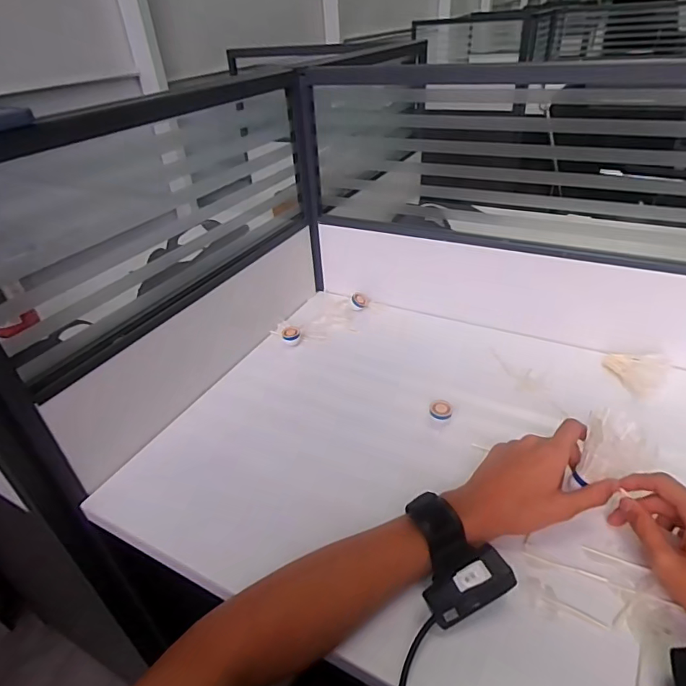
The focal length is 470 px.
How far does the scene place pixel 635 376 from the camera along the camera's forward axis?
0.59 meters

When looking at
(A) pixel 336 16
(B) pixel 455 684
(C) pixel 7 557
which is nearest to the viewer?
(B) pixel 455 684

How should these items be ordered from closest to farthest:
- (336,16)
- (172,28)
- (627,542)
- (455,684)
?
(455,684)
(627,542)
(172,28)
(336,16)

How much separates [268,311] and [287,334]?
0.171 ft

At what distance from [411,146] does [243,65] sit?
0.62 metres

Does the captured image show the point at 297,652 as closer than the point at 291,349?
Yes

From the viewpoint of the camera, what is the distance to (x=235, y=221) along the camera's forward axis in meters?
0.69

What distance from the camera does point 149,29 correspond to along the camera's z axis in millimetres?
1034

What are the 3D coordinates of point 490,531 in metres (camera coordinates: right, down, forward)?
(0.128, 0.163, 0.409)

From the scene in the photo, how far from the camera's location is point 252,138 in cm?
132.9

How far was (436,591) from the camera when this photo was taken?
14.70 inches

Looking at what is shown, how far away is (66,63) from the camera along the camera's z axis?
899 millimetres

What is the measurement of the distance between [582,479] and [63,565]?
1433 millimetres

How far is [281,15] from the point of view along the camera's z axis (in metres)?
1.35

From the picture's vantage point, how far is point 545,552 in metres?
0.43

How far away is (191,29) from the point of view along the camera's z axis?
1109 millimetres

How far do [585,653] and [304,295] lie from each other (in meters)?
0.59

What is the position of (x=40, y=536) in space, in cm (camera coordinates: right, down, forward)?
(-78.0, 49.9, 121.6)

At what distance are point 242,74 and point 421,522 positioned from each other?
1.23 meters

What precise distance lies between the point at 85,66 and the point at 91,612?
149.4 centimetres

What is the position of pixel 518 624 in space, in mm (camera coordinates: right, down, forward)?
(140, 225, 377)

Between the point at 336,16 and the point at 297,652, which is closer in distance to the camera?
the point at 297,652

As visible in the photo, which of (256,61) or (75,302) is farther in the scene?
(256,61)
